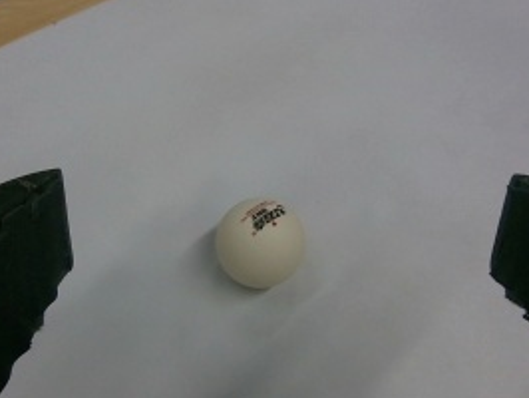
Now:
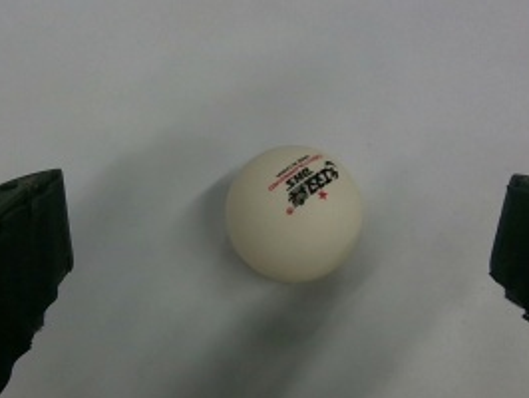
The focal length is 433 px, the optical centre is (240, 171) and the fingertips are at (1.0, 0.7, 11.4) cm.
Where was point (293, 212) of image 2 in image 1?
[256, 234]
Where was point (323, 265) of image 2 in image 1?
[280, 272]
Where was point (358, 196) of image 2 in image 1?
[300, 227]
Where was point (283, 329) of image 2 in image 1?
[260, 326]
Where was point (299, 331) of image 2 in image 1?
[273, 328]
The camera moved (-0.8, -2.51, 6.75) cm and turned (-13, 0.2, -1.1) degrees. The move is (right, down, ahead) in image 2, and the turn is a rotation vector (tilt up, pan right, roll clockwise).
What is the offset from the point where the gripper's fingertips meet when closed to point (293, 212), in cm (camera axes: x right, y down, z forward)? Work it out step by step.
In image 1: (256, 234)
Lens distortion: small
Without the rotation = (256, 234) rotated by (13, -0.2, 1.1) degrees = (254, 136)
Shift in y = 136 - 212 = -76 px
Pixels from centre = 136 - 171 = -35 px
Depth = (focal length × move down - pixels from centre × move ahead) / shift = (433 × (-2.51) - (-35) × 6.75) / (-76) = (-1086.83 - (-236.25)) / (-76) = -850.58 / (-76) = 11.2 cm
Right of the camera = (x - centre x) × depth / focal length = (293 - 240) × 11.2 / 433 = 1.4 cm
Down from the camera = (y - centre y) × depth / focal length = (212 - 171) × 11.2 / 433 = 1.1 cm
From the fingertips = (right, down, depth) - fingertips = (1.4, 1.1, 11.2) - (1.0, 0.7, 11.4) = (0.4, 0.4, -0.2) cm
Between the fingers? yes
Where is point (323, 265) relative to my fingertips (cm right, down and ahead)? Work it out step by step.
In image 1: (280, 272)
Lens distortion: small
Without the rotation = (280, 272) rotated by (13, -0.2, 1.1) degrees = (276, 173)
Shift in y = 173 - 265 = -92 px
Pixels from centre = 173 - 171 = 2 px
Depth = (focal length × move down - pixels from centre × move ahead) / shift = (433 × (-2.51) - 2 × 6.75) / (-92) = (-1086.83 - 13.5) / (-92) = -1100.33 / (-92) = 12.0 cm
Right of the camera = (x - centre x) × depth / focal length = (323 - 240) × 12.0 / 433 = 2.3 cm
Down from the camera = (y - centre y) × depth / focal length = (265 - 171) × 12.0 / 433 = 2.6 cm
From the fingertips = (right, down, depth) - fingertips = (2.3, 2.6, 12.0) - (1.0, 0.7, 11.4) = (1.3, 1.9, 0.6) cm
Between the fingers? no
